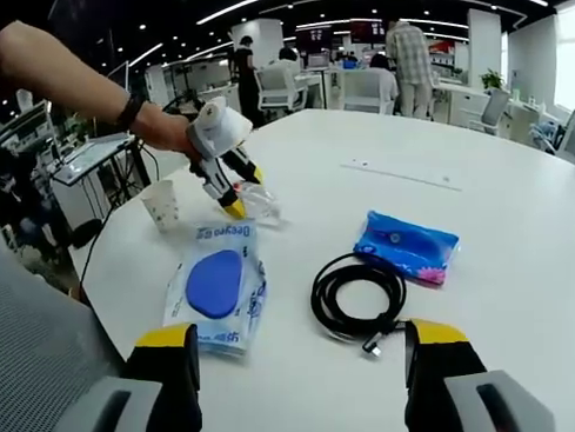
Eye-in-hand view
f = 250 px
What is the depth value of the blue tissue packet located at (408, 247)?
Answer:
Roughly 29.2 cm.
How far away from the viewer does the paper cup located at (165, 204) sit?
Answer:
The depth is 40.2 cm.
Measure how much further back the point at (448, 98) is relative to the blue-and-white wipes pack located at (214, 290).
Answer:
The point at (448, 98) is farther by 186.5 cm.
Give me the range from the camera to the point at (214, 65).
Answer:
I'd estimate 489.6 cm.
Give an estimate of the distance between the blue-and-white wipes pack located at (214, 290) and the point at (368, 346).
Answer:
It's about 19.0 cm.
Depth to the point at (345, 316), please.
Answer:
Close to 23.4 cm.
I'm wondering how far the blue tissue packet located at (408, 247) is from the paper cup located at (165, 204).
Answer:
Around 39.2 cm.
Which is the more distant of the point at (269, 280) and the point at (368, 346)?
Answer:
The point at (269, 280) is more distant.
